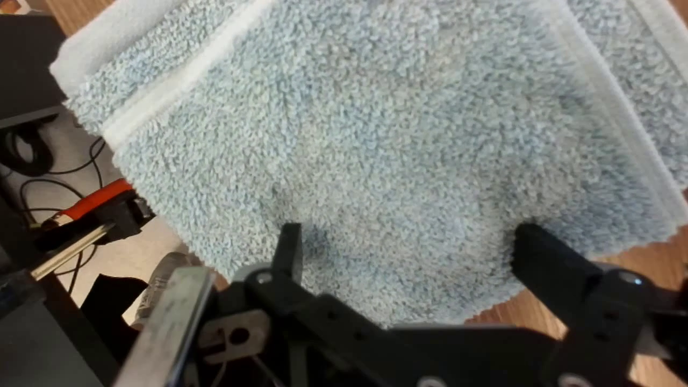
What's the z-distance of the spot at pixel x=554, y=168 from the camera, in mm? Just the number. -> 140
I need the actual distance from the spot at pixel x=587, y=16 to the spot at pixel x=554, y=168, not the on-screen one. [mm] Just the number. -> 52
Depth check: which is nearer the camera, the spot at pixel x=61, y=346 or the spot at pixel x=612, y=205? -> spot at pixel x=612, y=205
